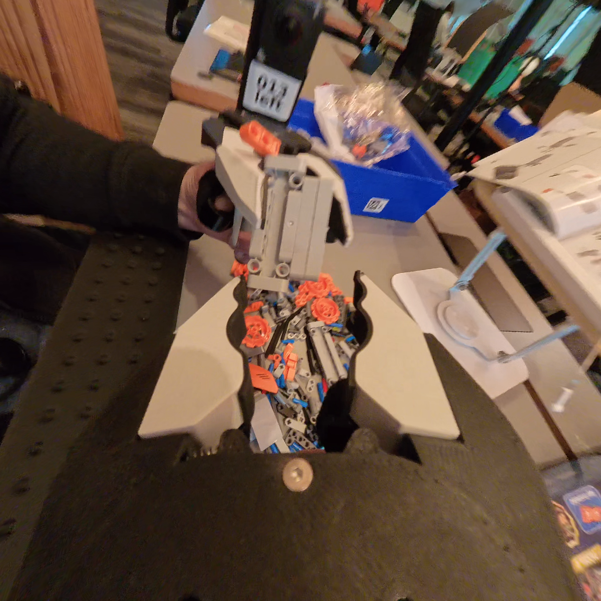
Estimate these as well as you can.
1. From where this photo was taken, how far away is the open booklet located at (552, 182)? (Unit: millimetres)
273 mm
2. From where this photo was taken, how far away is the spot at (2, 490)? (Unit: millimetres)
163 mm
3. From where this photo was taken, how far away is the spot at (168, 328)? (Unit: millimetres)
257 mm
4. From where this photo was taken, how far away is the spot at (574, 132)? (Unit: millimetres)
312 mm
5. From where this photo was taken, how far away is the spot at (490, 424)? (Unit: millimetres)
62 mm
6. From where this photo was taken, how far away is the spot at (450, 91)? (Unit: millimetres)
2083 mm
